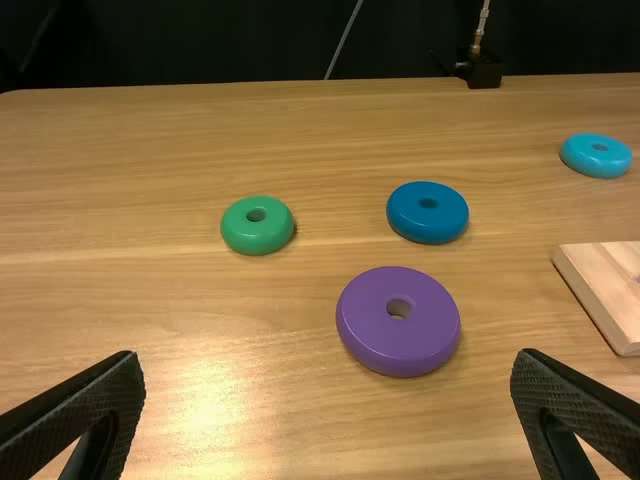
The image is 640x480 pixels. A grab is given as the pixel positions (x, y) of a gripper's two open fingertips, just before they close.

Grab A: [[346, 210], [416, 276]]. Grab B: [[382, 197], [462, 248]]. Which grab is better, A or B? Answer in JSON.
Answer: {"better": "B", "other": "misses"}

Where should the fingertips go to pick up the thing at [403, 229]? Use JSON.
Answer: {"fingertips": [[375, 206], [479, 227]]}

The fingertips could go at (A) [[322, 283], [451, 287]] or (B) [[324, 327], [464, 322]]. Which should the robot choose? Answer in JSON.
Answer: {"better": "B", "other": "slips"}

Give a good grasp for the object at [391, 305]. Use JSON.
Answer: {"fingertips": [[328, 307], [468, 341]]}

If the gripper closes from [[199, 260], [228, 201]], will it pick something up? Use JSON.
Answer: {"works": false, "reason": "slips"}

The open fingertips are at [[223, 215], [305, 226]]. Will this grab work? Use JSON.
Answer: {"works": true}

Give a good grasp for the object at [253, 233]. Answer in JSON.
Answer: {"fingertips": [[208, 237], [305, 224]]}

